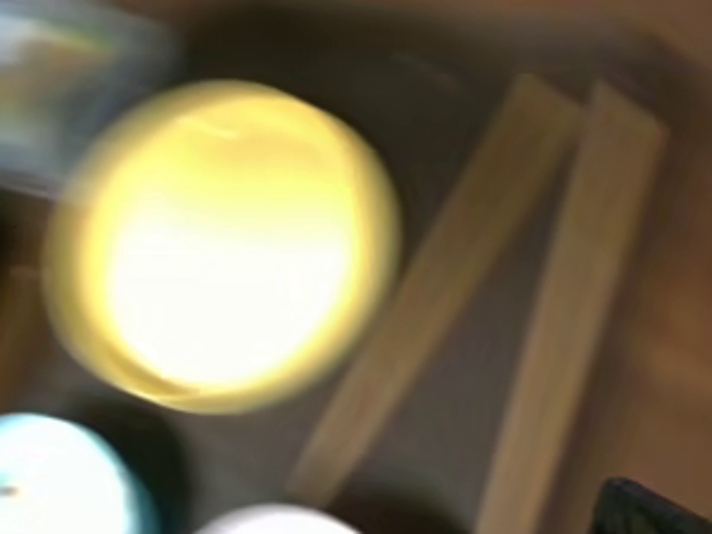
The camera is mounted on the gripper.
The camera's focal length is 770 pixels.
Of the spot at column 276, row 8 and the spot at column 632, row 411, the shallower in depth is the spot at column 632, row 411.
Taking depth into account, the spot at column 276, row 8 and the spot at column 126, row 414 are 26.2 cm apart.
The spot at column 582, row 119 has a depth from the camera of 40.7 cm.
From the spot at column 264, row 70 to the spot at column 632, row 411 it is 27.1 cm.
